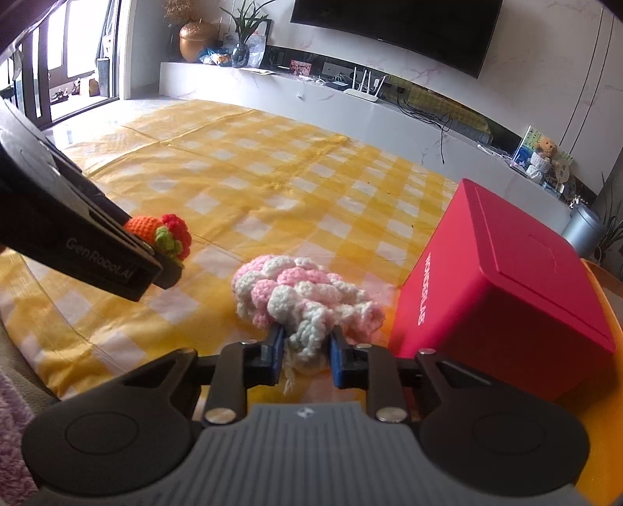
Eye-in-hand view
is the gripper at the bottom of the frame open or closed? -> Partly open, around the pink and white knitted item
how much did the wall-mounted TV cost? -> Can't tell the TV's price from a photo.
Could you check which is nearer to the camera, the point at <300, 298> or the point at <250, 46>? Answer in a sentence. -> Between the point at <300, 298> and the point at <250, 46>, the one closer to the camera is the point at <300, 298>.
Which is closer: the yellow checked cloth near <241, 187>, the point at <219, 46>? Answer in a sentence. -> Between the yellow checked cloth near <241, 187> and the point at <219, 46>, the one that comes first in depth is the yellow checked cloth near <241, 187>.
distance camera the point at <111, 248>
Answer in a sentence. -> The z-distance from the camera to the point at <111, 248> is 0.08 meters.
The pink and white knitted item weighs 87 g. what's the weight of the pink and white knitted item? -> It weighs 87 g.
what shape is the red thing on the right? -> It's a box shape with flat sides and slightly rounded edges.
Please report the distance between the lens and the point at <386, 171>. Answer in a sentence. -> The distance from the camera to the point at <386, 171> is 0.42 meters.
